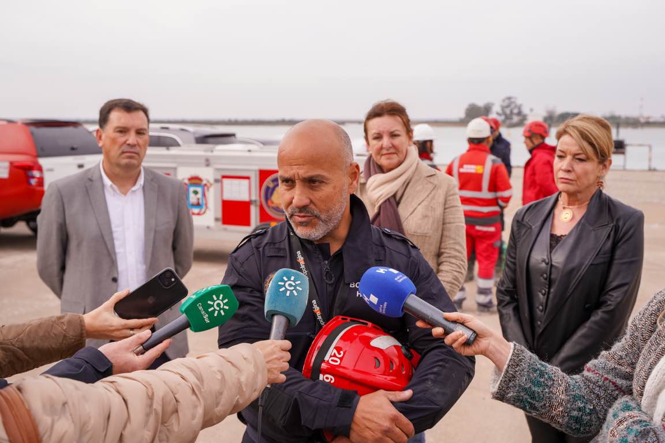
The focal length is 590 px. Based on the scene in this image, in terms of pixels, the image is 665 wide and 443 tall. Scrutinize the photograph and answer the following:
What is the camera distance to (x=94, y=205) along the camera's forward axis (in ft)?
11.8

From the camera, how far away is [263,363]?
1.75m

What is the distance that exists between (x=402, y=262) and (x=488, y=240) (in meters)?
4.88

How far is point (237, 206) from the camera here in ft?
28.6

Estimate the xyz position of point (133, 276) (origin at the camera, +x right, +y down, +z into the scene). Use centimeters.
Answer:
(-122, 34, 366)

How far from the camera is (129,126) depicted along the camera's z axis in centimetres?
378

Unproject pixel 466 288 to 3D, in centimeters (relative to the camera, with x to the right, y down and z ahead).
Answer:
(177, 88, 788)

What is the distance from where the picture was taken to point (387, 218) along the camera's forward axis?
3.53 m

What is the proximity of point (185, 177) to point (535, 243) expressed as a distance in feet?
21.8

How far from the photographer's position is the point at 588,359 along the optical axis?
290 cm

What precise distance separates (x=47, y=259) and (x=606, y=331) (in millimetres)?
3109

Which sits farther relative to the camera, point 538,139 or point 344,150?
point 538,139

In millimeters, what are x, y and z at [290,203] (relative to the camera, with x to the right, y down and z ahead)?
(-160, -69, 2270)

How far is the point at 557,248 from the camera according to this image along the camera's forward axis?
3072 millimetres

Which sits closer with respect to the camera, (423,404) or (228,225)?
(423,404)

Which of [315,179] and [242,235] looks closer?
[315,179]

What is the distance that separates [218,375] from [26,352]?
1.04 metres

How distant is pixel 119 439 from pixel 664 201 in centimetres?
1772

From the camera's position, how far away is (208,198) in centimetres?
887

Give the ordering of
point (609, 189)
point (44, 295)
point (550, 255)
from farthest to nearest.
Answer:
point (609, 189)
point (44, 295)
point (550, 255)

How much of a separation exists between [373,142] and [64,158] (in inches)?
327

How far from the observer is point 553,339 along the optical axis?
3.01 meters

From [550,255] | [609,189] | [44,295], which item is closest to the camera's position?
[550,255]
